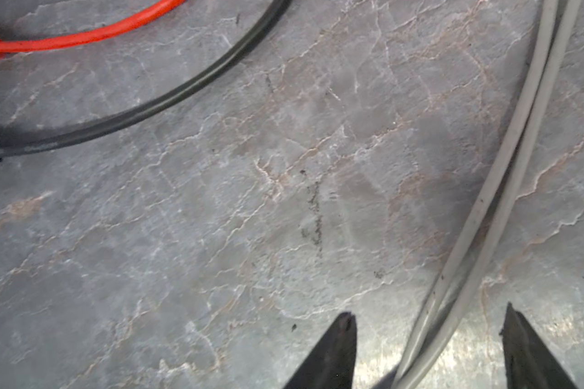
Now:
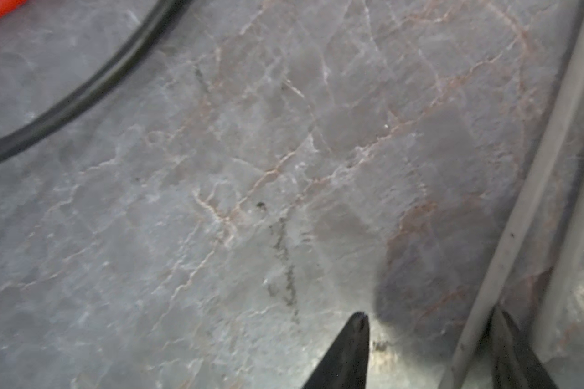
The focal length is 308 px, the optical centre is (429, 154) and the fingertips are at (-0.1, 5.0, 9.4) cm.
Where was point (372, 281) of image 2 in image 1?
[377, 227]
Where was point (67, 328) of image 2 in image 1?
[140, 260]
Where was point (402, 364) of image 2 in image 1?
[393, 287]
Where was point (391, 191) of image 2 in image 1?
[394, 166]
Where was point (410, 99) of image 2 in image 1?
[411, 106]
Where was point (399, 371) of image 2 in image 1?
[391, 292]
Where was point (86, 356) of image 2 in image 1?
[153, 282]
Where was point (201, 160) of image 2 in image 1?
[263, 138]
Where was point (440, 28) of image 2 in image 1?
[433, 63]
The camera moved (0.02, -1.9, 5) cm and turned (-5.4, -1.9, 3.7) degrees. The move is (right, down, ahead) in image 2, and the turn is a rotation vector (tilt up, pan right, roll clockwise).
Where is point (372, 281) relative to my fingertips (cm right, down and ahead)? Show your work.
Same point in image 1: (377, 227)
Lens distortion: small
Without the rotation = (377, 227) rotated by (5.4, 1.9, -3.7) degrees = (392, 199)
Parallax in y = 199 - 281 = -82 px
Pixels from centre = 199 - 154 = 45 px
Depth = (focal length × move down - pixels from centre × move ahead) / parallax = (308 × (-1.9) - 45 × 5) / (-82) = (-585.2 - 225) / (-82) = -810.2 / (-82) = 9.9 cm
Right of the camera ≈ -1.8 cm
Down from the camera ≈ 3.8 cm
From the fingertips = (right, down, depth) - fingertips = (-1.8, 3.8, 9.9) - (-0.1, 5.0, 9.4) = (-1.7, -1.2, 0.5) cm
Between the fingers? maybe
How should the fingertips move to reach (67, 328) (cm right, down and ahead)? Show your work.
Same point in image 1: (140, 260)
Lens distortion: small
Without the rotation = (140, 260) rotated by (5.4, 1.9, -3.7) degrees = (173, 243)
Parallax in x = 173 - 67 = 106 px
Pixels from centre = 173 - 429 = -256 px
Depth = (focal length × move right - pixels from centre × move ahead) / parallax = (308 × 0.02 - (-256) × 5) / 106 = (6.16 - (-1280)) / 106 = 1286.16 / 106 = 12.1 cm
Right of the camera ≈ -14.3 cm
Down from the camera ≈ 6.4 cm
From the fingertips = (right, down, depth) - fingertips = (-14.3, 6.4, 12.1) - (-0.1, 5.0, 9.4) = (-14.2, 1.4, 2.7) cm
Between the fingers? no
